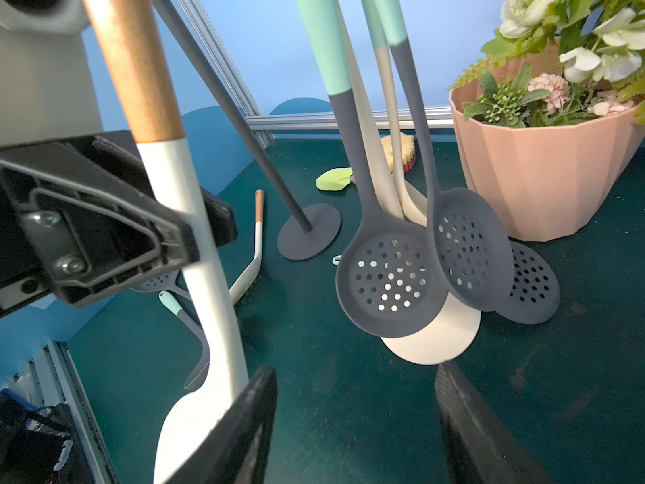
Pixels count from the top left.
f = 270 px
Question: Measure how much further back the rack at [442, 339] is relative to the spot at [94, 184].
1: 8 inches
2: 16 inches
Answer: 1

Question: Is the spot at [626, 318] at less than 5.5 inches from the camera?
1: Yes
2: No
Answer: 2

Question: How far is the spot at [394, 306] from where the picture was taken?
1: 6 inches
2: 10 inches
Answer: 2

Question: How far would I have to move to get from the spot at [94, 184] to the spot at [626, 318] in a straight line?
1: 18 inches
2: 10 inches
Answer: 1

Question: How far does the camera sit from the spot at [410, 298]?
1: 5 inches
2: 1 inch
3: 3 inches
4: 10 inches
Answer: 4

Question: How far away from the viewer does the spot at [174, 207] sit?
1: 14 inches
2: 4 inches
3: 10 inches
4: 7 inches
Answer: 2

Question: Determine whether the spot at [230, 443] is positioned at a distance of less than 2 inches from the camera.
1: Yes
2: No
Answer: 2

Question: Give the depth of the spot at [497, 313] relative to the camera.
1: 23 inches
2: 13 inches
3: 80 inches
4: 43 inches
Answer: 2

